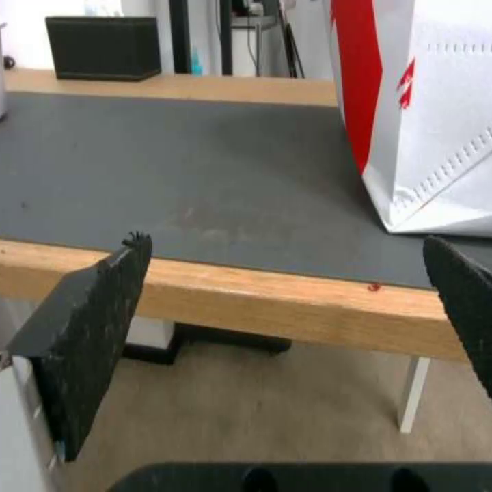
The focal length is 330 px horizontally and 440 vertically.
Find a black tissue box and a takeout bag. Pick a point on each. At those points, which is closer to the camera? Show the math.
Black tissue box: at (93, 48), depth ≈ 72.0 cm
Takeout bag: at (465, 103), depth ≈ 22.1 cm
Compare the depths: 22.1 < 72.0
Answer: takeout bag
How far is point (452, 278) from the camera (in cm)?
11.2
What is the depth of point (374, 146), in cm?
25.0
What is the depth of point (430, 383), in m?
1.15
